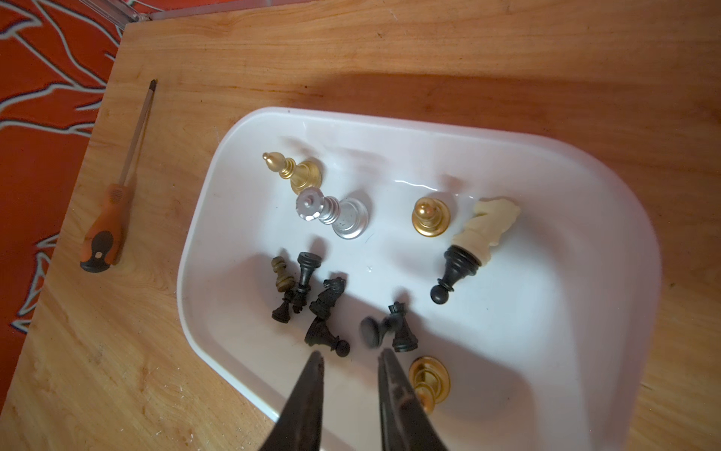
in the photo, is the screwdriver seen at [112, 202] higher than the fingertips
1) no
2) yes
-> 2) yes
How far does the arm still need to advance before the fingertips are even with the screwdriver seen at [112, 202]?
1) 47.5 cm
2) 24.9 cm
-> 2) 24.9 cm
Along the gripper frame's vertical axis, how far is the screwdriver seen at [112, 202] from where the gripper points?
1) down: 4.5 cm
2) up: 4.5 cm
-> 1) down: 4.5 cm
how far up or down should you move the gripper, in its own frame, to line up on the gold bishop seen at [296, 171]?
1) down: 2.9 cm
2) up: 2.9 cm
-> 2) up: 2.9 cm
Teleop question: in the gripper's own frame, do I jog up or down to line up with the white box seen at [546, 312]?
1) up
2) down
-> 2) down
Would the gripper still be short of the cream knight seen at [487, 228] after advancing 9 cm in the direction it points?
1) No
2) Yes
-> 1) No
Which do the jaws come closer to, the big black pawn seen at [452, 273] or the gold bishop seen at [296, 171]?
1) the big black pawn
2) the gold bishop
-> 1) the big black pawn
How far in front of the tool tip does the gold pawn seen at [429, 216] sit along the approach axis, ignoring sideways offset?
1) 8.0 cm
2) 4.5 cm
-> 1) 8.0 cm
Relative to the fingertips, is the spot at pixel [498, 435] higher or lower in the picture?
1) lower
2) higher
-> 1) lower
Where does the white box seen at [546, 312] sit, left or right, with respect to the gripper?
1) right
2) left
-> 1) right
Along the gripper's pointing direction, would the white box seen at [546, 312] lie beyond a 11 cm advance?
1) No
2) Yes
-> 1) No
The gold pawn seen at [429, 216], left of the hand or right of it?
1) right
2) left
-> 1) right
